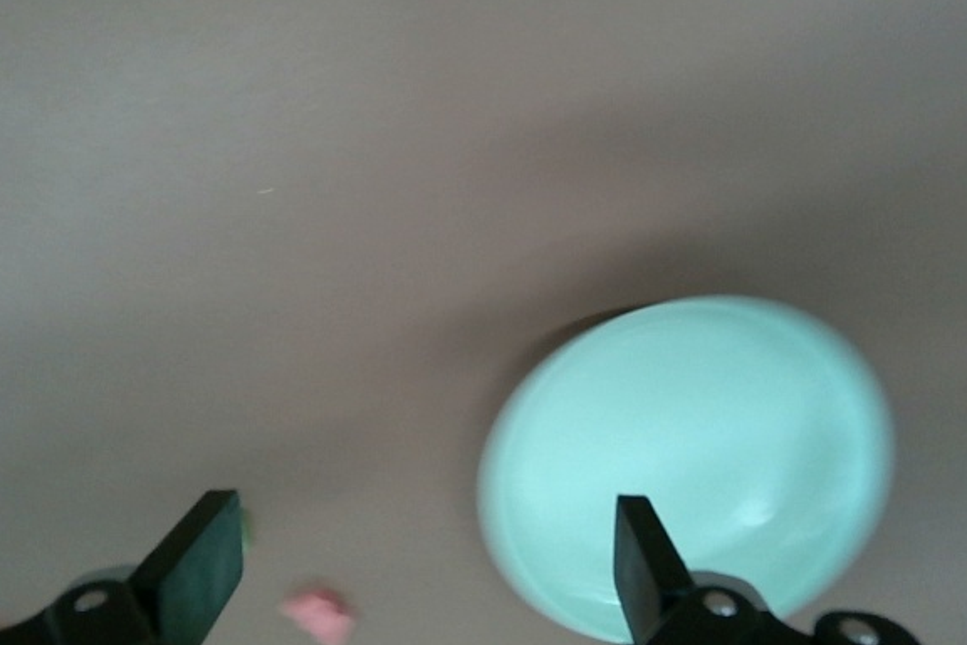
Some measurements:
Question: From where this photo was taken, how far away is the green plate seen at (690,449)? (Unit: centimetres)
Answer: 33.8 centimetres

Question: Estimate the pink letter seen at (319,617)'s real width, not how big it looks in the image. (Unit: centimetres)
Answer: 4.1 centimetres

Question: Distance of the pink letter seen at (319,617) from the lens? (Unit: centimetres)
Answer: 36.2 centimetres

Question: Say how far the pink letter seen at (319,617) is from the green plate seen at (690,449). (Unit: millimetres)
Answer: 225 millimetres

